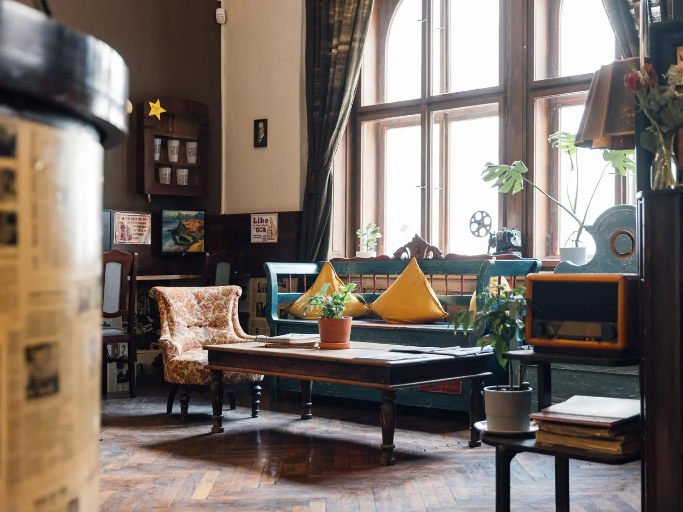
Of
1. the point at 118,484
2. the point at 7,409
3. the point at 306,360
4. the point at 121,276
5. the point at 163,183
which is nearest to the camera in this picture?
the point at 7,409

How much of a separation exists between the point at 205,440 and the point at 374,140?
3.44m

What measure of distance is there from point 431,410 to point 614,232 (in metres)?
1.77

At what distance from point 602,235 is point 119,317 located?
3.92m

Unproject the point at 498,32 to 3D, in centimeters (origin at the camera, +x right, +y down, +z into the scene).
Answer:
(121, -171, 594)

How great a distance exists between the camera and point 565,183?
5.58 metres

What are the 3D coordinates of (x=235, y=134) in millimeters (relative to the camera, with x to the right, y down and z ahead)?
(-1007, -1163, 7424)

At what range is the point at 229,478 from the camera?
355 cm

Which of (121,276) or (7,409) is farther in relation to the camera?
(121,276)

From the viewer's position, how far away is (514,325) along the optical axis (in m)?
2.99

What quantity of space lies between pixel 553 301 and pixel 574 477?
1202 millimetres

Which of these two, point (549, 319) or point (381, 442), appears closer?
point (549, 319)

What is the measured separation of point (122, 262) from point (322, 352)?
7.13ft

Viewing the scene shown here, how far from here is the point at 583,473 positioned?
12.0ft

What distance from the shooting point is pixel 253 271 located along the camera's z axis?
720 cm

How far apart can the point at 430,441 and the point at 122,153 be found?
13.0 feet

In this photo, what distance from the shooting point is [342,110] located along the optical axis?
6649mm

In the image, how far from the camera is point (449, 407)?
482cm

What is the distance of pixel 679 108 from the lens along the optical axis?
251cm

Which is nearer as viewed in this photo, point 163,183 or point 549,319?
point 549,319

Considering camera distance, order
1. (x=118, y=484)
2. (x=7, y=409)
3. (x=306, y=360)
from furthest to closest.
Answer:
(x=306, y=360), (x=118, y=484), (x=7, y=409)

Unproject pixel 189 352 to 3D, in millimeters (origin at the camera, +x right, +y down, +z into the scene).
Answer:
(-994, 631, 5092)

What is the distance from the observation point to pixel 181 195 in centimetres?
709
